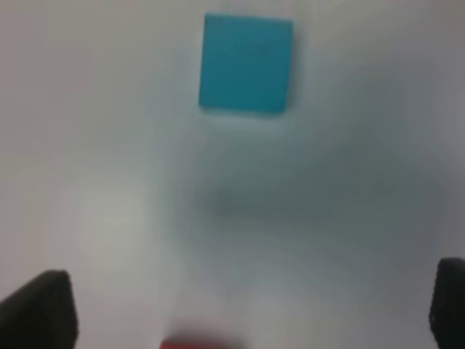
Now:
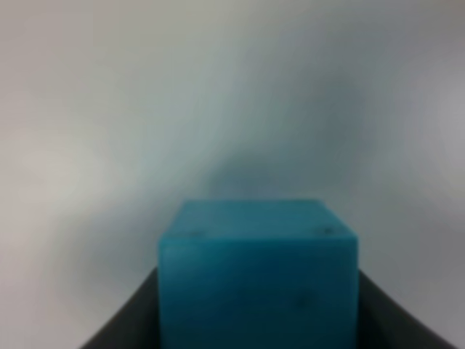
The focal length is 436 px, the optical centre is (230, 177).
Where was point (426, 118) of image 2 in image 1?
out of view
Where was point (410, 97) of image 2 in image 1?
out of view
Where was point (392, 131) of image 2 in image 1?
out of view
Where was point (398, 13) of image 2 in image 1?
out of view
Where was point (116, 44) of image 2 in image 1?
out of view
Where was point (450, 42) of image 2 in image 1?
out of view
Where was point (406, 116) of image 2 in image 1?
out of view
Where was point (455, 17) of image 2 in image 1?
out of view
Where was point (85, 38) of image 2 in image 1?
out of view
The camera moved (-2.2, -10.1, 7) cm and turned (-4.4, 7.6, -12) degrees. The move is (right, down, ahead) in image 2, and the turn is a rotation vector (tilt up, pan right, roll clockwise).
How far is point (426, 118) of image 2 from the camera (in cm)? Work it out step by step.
In image 1: out of view, so can't triangulate
Estimated depth ≈ 15.2 cm
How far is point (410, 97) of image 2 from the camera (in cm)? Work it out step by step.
In image 1: out of view, so can't triangulate
Estimated depth ≈ 15.0 cm
